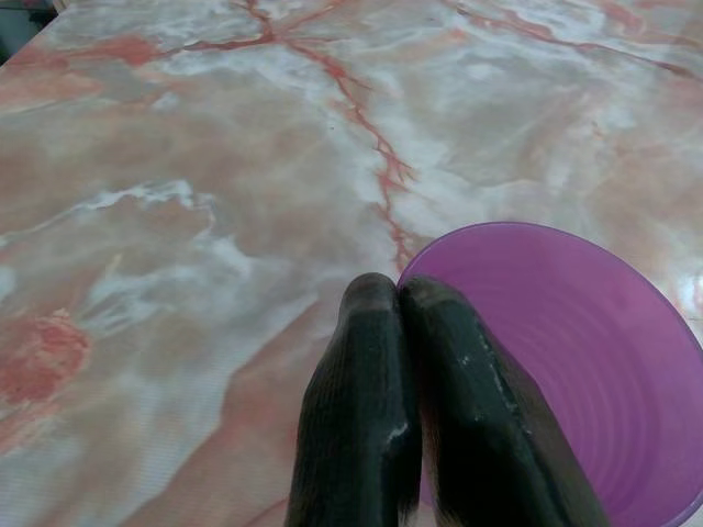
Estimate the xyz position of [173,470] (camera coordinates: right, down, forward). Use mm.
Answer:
(-64, 78, 161)

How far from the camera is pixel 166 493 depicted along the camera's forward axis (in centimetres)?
15.6

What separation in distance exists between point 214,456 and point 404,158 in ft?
0.621

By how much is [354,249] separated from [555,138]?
0.158 metres

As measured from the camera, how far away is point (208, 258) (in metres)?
0.221

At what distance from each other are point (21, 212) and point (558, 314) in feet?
0.887

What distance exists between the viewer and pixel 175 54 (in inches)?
13.85

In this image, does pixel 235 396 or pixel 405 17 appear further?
pixel 405 17

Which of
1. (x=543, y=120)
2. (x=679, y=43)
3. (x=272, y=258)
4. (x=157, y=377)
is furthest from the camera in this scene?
(x=679, y=43)

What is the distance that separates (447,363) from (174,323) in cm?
16.3

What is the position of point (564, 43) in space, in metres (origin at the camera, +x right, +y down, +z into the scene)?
(0.176, -0.175, 0.360)

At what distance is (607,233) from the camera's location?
232mm

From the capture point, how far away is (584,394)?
13.7cm

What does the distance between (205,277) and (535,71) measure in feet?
0.929

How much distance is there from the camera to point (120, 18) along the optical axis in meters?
0.394

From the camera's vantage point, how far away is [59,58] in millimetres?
348

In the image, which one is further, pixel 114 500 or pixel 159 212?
pixel 159 212

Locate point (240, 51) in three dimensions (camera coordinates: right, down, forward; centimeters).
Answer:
(-8.7, -16.5, 35.3)

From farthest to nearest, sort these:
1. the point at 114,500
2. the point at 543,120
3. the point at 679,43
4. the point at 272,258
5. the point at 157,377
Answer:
the point at 679,43
the point at 543,120
the point at 272,258
the point at 157,377
the point at 114,500

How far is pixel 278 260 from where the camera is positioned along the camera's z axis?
221mm

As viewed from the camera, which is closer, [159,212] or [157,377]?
[157,377]

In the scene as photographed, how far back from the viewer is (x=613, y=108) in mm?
303

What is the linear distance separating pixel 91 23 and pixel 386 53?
26.0cm
